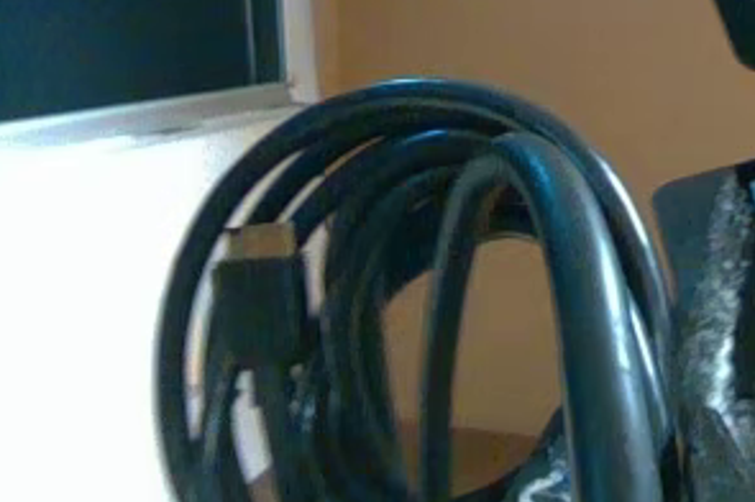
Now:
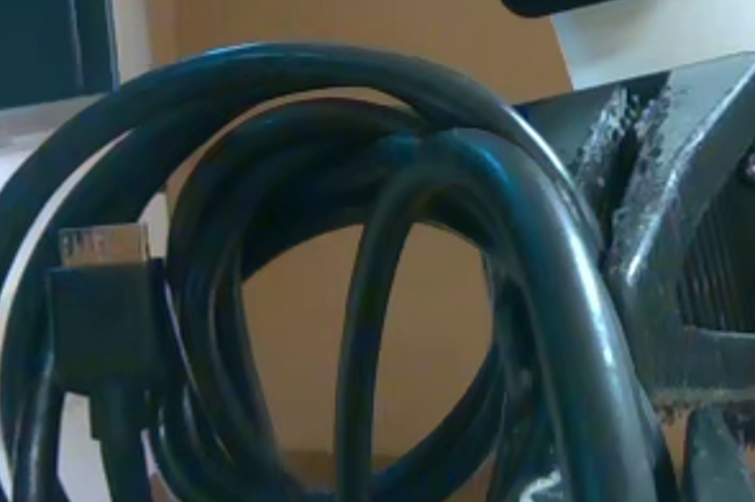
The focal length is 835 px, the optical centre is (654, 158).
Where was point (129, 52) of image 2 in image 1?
[295, 42]
